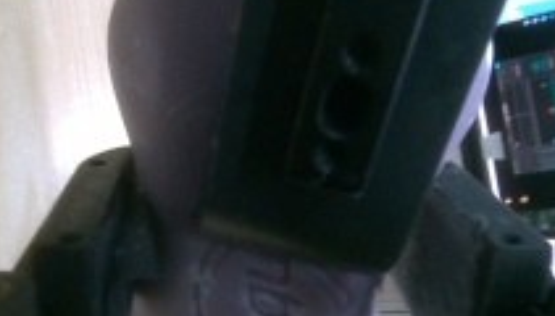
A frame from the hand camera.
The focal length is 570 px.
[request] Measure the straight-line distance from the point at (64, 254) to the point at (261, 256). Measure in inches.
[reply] 1.1 inches
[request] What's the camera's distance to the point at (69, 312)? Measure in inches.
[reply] 2.7 inches
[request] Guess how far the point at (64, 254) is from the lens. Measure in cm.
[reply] 6.8 centimetres
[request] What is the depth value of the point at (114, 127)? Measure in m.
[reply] 0.309 metres
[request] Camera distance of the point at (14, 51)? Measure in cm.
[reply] 24.4 centimetres
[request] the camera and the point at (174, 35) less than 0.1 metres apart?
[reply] yes
